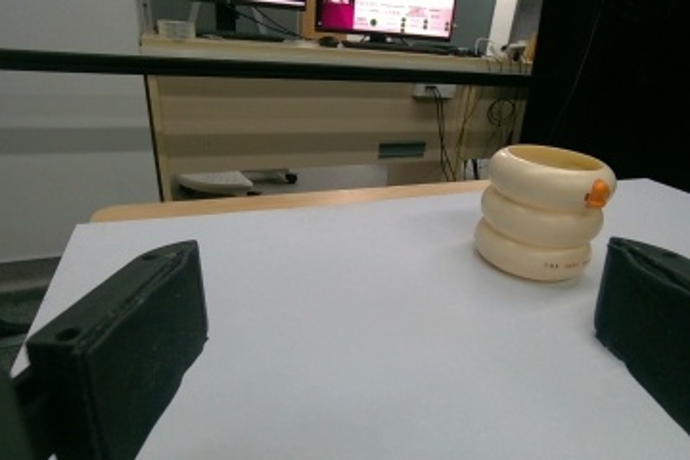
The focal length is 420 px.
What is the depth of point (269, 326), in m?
0.274
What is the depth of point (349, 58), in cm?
141.2
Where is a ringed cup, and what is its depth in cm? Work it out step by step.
Pixel: (543, 211)
Edges: (481, 197), (600, 228)
Apparent span = √((600 − 481)² + (228 − 197)²) = 123 px
True span ≈ 9.9 cm
Distance = focal length × true span ÷ apparent span = 420 × 9.9 ÷ 123 = 33.8 cm
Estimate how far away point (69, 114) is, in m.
1.183
